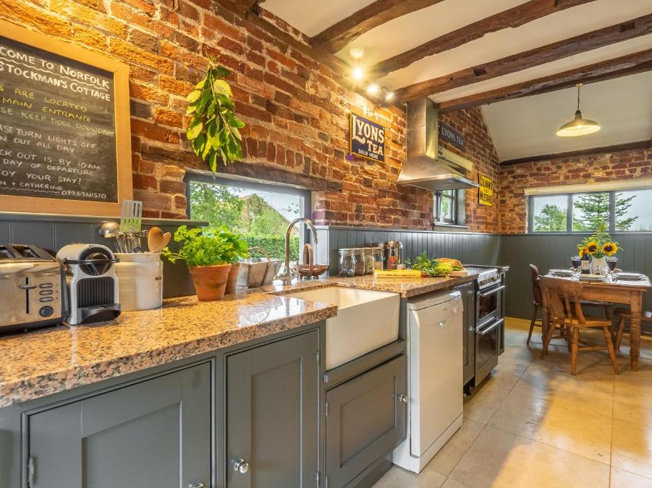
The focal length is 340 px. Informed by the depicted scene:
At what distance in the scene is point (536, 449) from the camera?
1994mm

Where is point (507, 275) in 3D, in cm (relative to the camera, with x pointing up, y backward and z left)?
(-51, -541, -294)

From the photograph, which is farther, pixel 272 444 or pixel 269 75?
pixel 269 75

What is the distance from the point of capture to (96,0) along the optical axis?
4.72 ft

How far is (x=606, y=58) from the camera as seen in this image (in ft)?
9.44

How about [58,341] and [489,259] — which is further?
[489,259]

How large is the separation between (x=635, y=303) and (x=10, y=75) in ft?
14.6

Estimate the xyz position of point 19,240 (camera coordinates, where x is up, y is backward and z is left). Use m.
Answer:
(0.01, -1.24, 1.07)

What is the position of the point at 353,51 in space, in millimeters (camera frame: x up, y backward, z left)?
(1410, -2504, -203)

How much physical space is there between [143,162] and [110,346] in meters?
0.99

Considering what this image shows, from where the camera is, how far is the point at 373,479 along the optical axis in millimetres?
1797

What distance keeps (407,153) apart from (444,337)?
2026mm

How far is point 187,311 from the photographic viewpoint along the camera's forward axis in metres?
1.30

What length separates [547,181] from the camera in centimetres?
512

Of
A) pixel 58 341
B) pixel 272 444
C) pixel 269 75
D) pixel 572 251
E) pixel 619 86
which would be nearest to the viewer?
pixel 58 341

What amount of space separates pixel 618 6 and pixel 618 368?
9.87 feet

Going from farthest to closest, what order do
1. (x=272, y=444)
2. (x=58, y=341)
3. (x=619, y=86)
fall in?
(x=619, y=86) > (x=272, y=444) > (x=58, y=341)

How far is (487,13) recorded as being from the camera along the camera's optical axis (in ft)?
7.37

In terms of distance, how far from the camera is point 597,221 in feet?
15.6

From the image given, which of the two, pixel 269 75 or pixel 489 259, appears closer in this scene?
pixel 269 75

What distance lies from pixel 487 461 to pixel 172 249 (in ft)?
6.73

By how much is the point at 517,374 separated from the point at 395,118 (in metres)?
2.65

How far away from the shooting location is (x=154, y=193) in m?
1.62
